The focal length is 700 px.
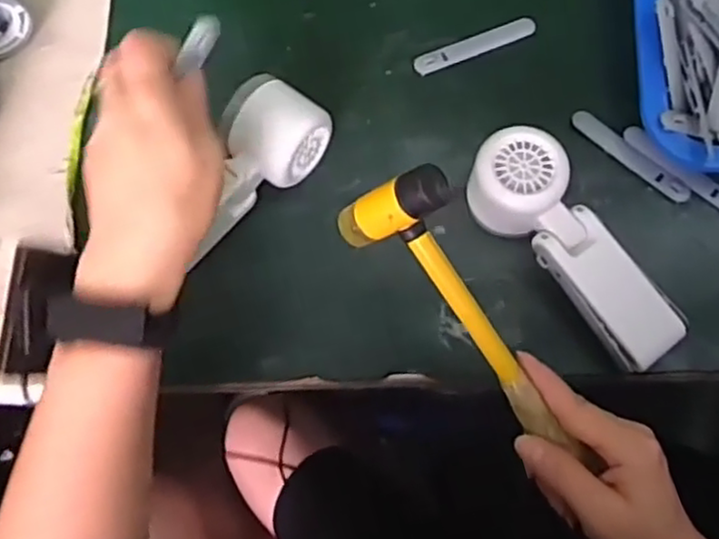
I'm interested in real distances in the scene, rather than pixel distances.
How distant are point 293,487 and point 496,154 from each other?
388mm

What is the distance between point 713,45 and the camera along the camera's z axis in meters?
0.457

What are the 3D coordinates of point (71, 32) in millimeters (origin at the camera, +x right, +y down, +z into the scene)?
(-217, -179, 535)

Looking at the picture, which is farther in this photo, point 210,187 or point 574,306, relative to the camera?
point 574,306

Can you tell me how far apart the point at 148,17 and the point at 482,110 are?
0.265 m

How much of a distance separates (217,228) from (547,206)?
21.0 centimetres

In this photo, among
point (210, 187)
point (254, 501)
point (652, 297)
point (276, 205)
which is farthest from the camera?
point (254, 501)

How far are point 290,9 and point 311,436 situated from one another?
0.387 m

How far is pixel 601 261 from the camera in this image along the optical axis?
426 millimetres

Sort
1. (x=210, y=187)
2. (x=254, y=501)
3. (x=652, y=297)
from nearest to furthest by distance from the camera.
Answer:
(x=210, y=187), (x=652, y=297), (x=254, y=501)

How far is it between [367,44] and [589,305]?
251 mm

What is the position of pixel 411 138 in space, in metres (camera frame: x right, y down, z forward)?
(0.037, -0.093, 0.496)

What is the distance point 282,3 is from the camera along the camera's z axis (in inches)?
21.22

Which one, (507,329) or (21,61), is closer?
(507,329)

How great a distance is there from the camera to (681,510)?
0.373m

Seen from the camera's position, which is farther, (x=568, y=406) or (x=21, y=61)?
(x=21, y=61)

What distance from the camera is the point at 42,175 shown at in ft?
1.659

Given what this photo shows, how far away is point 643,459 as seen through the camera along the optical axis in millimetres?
364

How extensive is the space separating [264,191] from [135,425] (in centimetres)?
18.1

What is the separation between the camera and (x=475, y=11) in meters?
0.525

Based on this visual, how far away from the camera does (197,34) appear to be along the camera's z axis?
1.238ft

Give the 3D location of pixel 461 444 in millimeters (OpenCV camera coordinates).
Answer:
(100, 170, 676)

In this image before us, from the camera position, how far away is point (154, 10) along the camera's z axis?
542 millimetres
